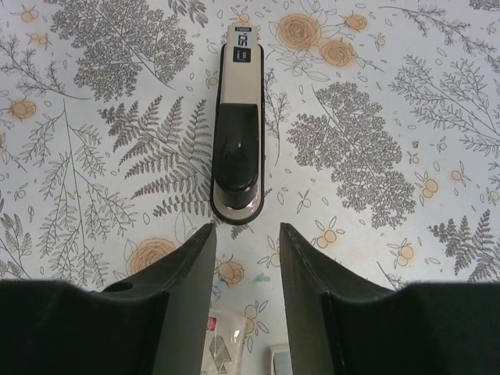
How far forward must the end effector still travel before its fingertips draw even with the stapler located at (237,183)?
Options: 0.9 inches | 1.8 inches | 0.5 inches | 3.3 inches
1.8 inches

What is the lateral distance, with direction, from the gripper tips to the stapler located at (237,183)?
Left 0.3 inches.

